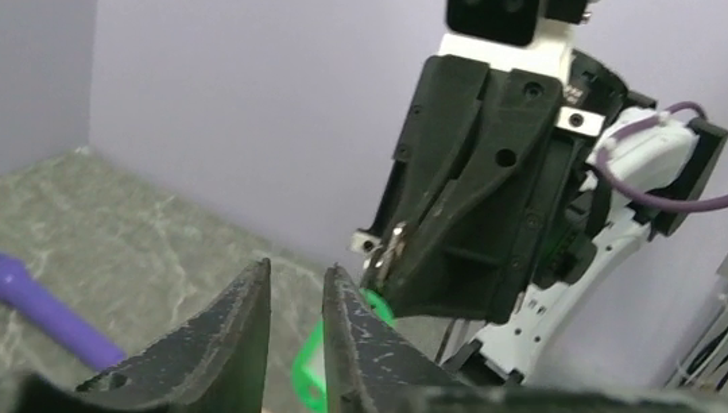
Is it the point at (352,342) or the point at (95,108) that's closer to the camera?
The point at (352,342).

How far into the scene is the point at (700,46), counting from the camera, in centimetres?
69.2 cm.

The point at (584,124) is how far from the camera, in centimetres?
24.4 cm.

